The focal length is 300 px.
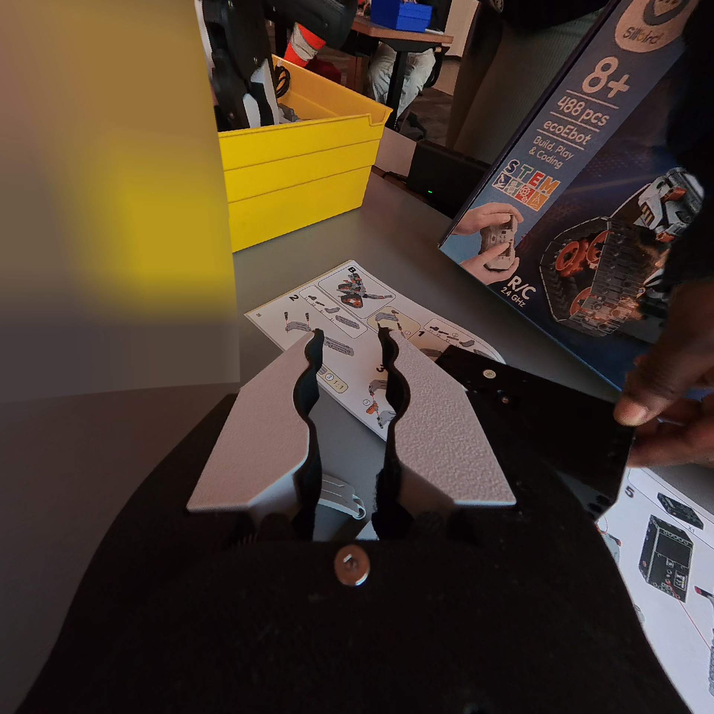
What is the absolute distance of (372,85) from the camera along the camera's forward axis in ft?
6.824

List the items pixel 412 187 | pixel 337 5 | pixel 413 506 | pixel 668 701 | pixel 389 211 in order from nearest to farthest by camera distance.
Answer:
pixel 668 701, pixel 413 506, pixel 337 5, pixel 389 211, pixel 412 187

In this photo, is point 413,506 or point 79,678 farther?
point 413,506

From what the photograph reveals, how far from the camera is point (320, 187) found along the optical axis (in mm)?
308

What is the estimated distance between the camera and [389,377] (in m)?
0.107

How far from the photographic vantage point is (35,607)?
0.127 meters

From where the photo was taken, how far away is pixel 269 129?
224 millimetres

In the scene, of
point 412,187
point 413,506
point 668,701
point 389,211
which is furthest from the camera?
point 412,187

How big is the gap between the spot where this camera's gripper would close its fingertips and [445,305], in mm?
164

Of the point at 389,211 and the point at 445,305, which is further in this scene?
the point at 389,211

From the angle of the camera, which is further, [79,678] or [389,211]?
[389,211]

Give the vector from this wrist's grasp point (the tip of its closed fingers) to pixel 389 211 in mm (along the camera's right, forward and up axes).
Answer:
(44, 234, 175)

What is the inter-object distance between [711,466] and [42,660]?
39.8cm

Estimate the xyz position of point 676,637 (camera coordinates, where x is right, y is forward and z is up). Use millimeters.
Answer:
(163, 153, -143)

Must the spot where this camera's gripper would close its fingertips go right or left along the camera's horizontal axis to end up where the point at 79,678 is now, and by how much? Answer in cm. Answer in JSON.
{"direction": "left", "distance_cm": 3.7}

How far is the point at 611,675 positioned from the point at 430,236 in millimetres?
378

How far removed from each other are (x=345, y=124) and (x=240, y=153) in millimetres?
108

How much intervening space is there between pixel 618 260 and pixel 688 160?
0.198 ft

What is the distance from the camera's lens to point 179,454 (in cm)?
7.4

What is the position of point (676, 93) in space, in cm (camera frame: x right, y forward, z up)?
(20.3, 19.1, 16.8)

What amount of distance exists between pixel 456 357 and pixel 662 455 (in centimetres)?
11.3

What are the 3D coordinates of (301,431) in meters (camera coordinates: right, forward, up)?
(-0.015, 0.080, -0.020)

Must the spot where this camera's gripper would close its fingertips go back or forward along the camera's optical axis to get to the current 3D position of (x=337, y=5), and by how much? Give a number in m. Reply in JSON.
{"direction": "forward", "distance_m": 0.044}

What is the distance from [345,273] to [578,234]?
0.191 meters

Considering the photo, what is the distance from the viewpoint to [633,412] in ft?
0.471

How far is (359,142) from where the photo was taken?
11.78 inches

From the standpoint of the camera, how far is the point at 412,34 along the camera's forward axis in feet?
5.350
